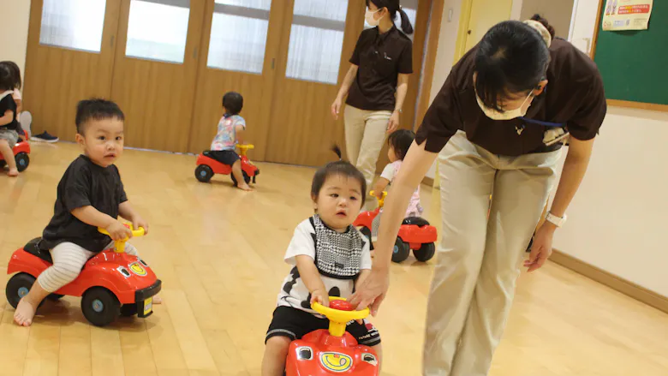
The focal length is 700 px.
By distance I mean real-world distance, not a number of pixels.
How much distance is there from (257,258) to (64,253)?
1.37 metres

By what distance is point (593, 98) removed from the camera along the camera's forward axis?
1752 millimetres

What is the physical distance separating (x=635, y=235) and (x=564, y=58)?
9.00 ft

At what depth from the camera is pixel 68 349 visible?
2221 millimetres

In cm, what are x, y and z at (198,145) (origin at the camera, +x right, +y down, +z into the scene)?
(-154, -49, 796)

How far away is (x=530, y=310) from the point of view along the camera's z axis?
345cm

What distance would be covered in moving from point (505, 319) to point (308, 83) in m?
6.31

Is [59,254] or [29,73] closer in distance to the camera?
[59,254]

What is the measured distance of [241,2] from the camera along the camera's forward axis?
782 centimetres

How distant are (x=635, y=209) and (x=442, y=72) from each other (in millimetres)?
4096

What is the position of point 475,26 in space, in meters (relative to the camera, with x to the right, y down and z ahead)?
(1.48, -1.69, 7.32)

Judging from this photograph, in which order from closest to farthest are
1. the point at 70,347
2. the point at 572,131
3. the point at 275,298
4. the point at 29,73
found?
the point at 572,131
the point at 70,347
the point at 275,298
the point at 29,73

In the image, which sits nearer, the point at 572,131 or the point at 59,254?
the point at 572,131

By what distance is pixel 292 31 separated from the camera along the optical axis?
800cm

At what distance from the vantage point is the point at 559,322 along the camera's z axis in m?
3.32

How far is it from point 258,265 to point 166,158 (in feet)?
13.6

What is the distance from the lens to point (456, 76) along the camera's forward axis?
5.86ft

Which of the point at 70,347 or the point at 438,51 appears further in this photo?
the point at 438,51

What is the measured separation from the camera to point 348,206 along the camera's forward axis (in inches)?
79.8

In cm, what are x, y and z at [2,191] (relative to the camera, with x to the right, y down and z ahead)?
(-211, 2, 447)

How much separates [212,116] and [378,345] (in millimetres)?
6191

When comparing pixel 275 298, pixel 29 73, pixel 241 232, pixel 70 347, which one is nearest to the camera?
pixel 70 347

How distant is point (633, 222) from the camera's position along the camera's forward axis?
4164 mm
